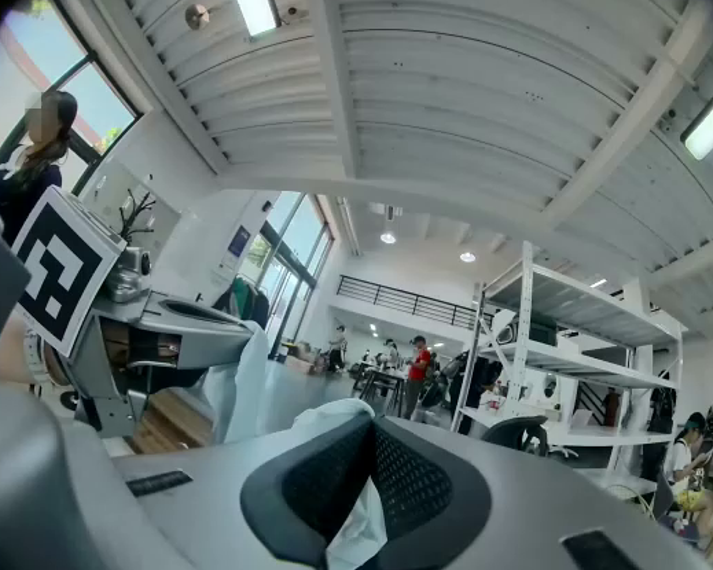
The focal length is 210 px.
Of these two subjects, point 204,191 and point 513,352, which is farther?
point 204,191

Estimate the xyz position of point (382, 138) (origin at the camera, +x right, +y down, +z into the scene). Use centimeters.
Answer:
(20.4, -126.9, 160.2)

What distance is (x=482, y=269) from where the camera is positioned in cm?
566.0

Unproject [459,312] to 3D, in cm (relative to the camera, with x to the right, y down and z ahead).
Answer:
(289.7, 74.2, 538.3)

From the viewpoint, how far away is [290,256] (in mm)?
4966

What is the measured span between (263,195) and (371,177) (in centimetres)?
233.1

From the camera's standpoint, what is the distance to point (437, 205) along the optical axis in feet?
5.863

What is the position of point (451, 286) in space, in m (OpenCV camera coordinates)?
(2.728, 0.007, 5.630)

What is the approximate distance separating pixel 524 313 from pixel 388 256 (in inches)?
216.08

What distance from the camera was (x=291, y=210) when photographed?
181.53 inches

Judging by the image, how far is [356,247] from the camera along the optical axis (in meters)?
6.351

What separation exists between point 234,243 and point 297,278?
8.275ft

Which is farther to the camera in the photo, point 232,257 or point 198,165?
point 232,257

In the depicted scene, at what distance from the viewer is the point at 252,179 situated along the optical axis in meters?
2.245

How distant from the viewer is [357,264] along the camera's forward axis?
247.72 inches

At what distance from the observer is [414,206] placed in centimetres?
191.4

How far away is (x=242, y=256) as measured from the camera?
3.247 metres

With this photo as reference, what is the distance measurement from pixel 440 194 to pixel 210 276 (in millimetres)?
3074

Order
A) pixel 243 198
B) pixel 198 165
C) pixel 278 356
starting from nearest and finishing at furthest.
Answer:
pixel 198 165 → pixel 243 198 → pixel 278 356

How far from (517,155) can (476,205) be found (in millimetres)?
543

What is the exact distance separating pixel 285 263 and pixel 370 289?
247.0 cm

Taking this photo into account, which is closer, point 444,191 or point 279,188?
point 444,191

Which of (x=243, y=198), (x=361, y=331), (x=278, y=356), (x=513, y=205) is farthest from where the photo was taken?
(x=361, y=331)
